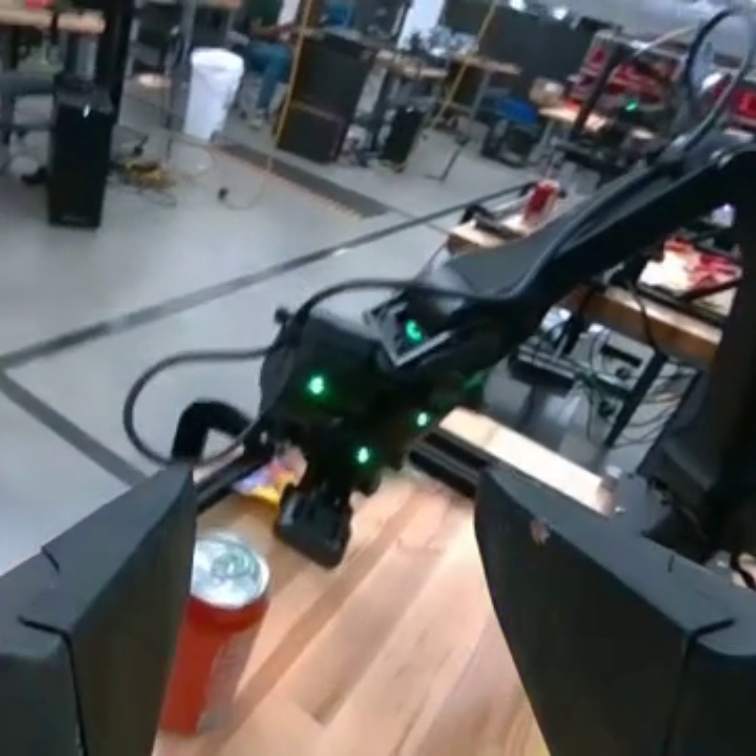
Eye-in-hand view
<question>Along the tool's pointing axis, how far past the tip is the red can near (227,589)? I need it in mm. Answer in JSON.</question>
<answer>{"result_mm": 214}</answer>
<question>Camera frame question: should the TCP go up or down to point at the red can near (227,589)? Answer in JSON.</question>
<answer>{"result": "down"}</answer>
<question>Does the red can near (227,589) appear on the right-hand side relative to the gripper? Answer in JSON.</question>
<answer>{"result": false}</answer>
